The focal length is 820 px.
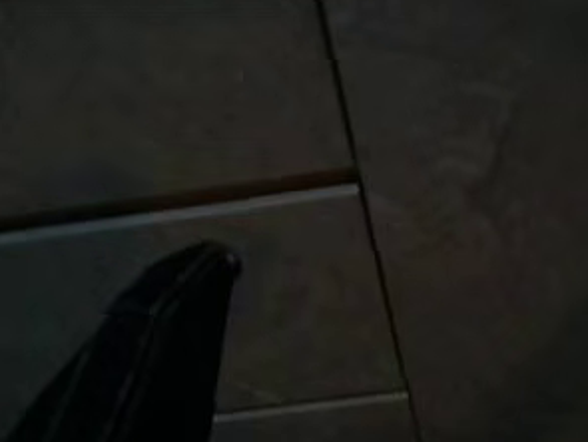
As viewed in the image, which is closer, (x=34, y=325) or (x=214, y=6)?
(x=214, y=6)

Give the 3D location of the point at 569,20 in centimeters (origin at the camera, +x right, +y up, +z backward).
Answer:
(10.7, 7.8, -30.1)

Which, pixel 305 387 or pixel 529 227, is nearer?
pixel 529 227

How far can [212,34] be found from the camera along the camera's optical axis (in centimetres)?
31.1

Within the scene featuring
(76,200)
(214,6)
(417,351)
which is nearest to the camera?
(214,6)

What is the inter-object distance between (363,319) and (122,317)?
39.1 cm

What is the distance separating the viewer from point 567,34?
1.008 ft

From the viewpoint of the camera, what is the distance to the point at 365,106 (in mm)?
341

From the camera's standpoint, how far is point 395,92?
334mm

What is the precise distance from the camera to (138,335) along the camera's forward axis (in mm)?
86

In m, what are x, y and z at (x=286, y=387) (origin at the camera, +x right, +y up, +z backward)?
(-0.004, -0.106, -0.539)

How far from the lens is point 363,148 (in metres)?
0.361

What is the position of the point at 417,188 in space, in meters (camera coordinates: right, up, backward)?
(0.059, 0.016, -0.383)

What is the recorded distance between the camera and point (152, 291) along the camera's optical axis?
0.308ft

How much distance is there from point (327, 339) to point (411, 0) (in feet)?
0.817

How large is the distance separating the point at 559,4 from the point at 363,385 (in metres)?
0.313

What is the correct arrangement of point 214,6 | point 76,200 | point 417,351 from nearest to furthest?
point 214,6, point 76,200, point 417,351

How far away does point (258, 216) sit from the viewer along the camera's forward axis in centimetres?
39.9

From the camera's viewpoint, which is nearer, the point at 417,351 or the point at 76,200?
the point at 76,200

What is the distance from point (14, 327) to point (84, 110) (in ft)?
0.588

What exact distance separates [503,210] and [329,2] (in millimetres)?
153

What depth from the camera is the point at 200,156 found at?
36.5cm

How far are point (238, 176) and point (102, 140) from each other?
6.0 cm
